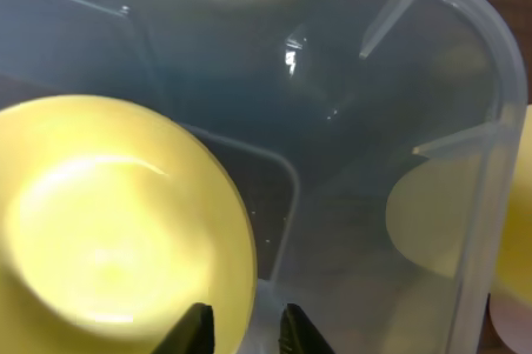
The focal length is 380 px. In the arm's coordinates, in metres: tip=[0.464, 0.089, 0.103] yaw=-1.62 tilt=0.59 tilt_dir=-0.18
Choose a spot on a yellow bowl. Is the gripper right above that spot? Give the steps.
Yellow bowl: pixel (74, 202)
Where the gripper would land: (224, 293)
Offset right in the picture: about -0.059 m
Offset up in the picture: about 0.039 m
Picture right, in the arm's axes = (cos(yaw), sin(yaw)) = (cos(-1.62), sin(-1.62)) = (-0.049, -0.999)
Picture up, in the arm's axes = (-sin(yaw), cos(yaw)) = (0.999, -0.049)
Move = offset right * picture right + offset up * picture up = -0.059 * (-0.049, -0.999) + 0.039 * (0.999, -0.049) = (0.042, 0.057) m
New position = tip + move = (0.464, 0.089) + (0.042, 0.057) = (0.506, 0.146) m
Length of the move = sqrt(0.042^2 + 0.057^2) = 0.071 m
Lined up (within 0.02 m)? 0.071 >= 0.02, so no
